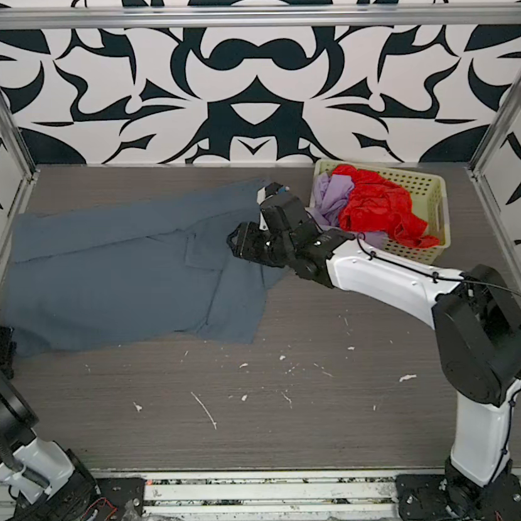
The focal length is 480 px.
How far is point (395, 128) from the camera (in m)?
1.20
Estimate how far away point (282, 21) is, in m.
0.99
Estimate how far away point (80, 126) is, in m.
1.19
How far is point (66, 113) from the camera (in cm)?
115.4
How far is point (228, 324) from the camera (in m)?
0.94
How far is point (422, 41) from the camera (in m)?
1.02
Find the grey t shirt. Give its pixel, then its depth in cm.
(164, 260), 105.1 cm
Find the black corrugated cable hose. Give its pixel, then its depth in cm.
(14, 462), 50.8 cm
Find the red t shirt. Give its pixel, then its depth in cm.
(375, 204), 100.3 cm
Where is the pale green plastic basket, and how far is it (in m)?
(428, 193), 1.140 m
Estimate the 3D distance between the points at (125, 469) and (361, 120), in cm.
91.2
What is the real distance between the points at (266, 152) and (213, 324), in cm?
50.8
